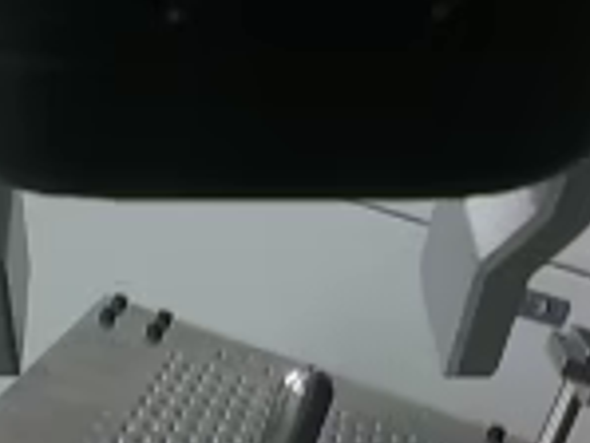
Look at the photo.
<question>Give me the depth of the surface at [65, 247]. Answer in feet. Answer in JSON.</question>
<answer>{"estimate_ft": 4.1}</answer>
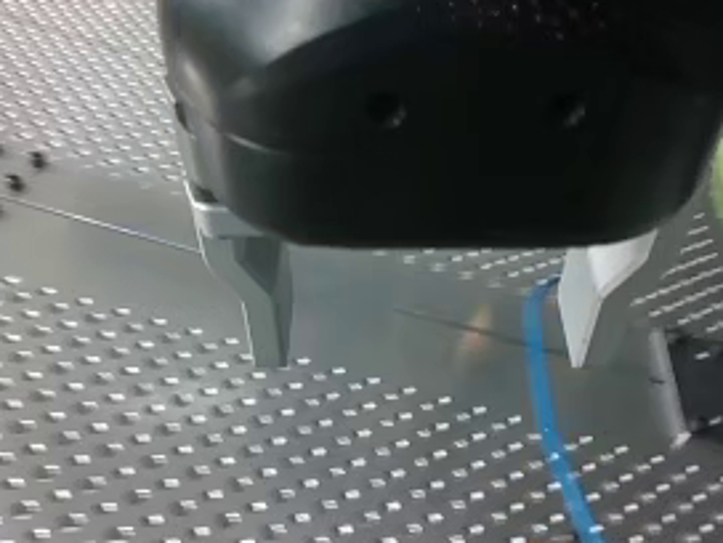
<question>Give me the depth of the surface at [123, 190]. Answer in feet. Answer in JSON.</question>
<answer>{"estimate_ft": 1.7}</answer>
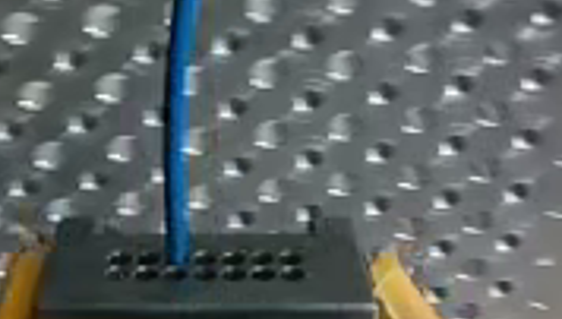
<question>Give me the depth of the surface at [532, 150]. Answer in feet. Answer in JSON.</question>
<answer>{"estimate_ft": 0.9}</answer>
